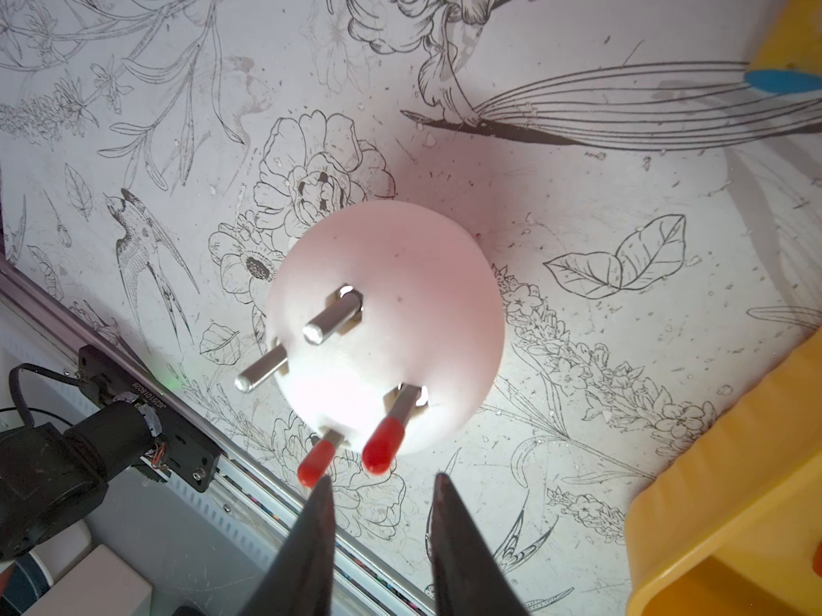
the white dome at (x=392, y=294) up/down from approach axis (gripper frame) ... 0.031 metres up.
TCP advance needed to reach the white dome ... 0.053 metres.
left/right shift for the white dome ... 0.003 metres right.
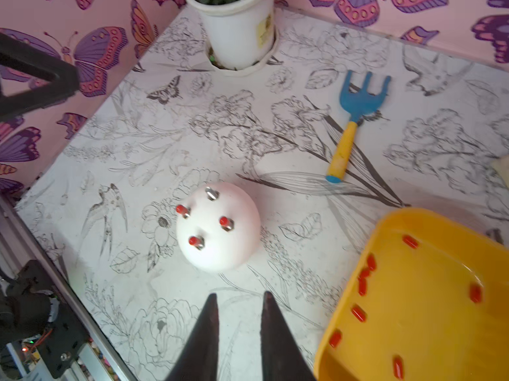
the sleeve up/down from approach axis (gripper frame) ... 0.192 metres down.
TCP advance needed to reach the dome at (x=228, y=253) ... 0.137 metres.
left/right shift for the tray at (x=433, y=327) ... 0.244 metres right.
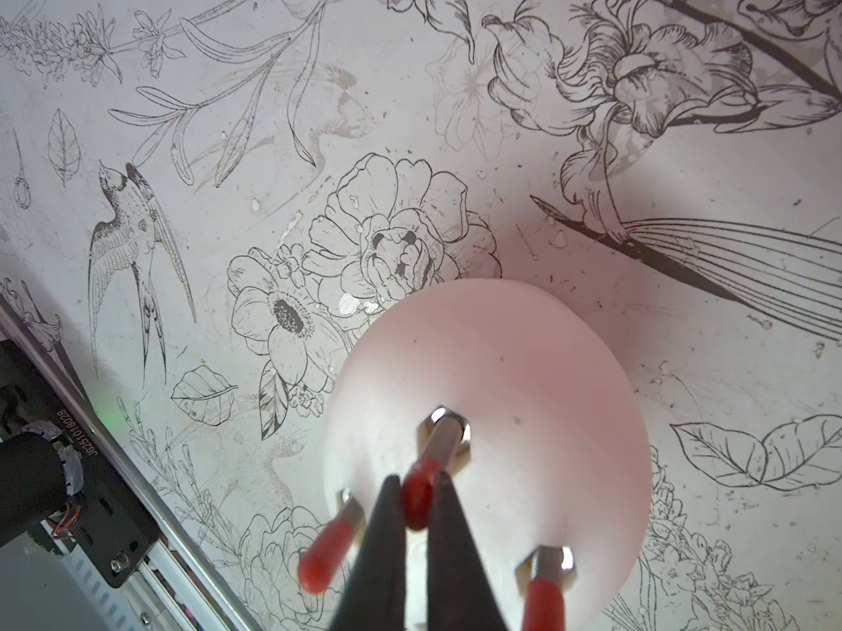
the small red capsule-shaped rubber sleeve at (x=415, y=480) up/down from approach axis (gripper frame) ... 0.005 metres up.
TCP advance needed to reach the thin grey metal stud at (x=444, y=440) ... 0.018 metres.
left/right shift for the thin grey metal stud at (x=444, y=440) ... 0.007 metres right.
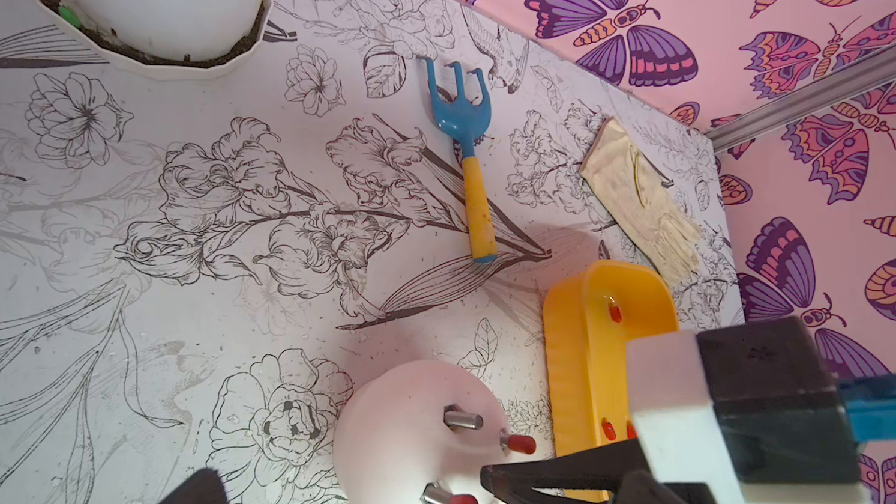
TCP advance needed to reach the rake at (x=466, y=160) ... 0.358 metres.
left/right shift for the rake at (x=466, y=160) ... 0.043 metres right.
